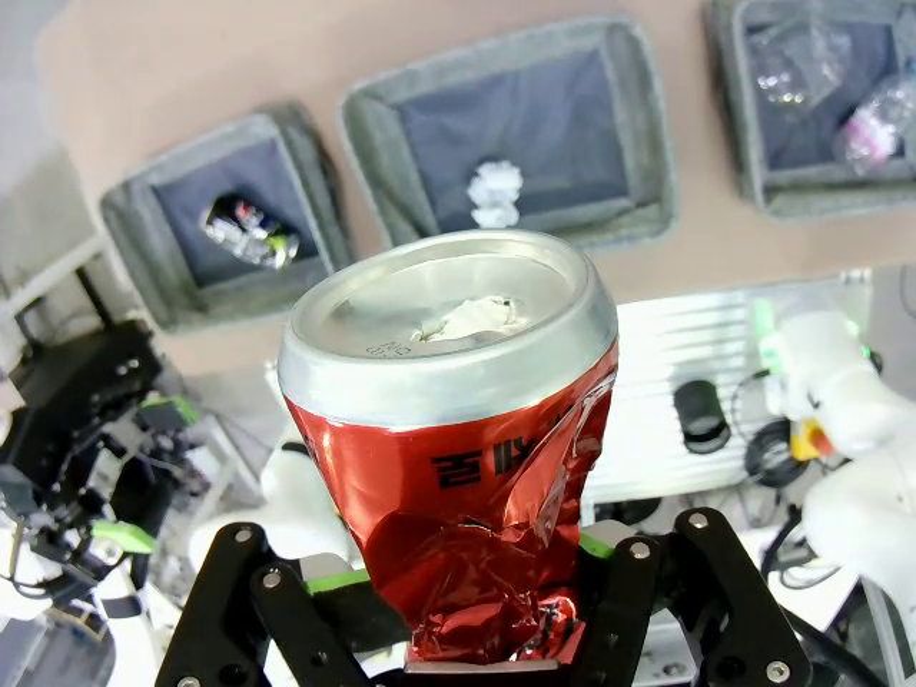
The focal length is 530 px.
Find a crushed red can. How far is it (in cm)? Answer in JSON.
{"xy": [450, 364], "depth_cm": 7.6}
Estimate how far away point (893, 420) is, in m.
0.469
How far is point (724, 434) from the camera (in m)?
0.760
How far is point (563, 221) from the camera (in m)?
0.546
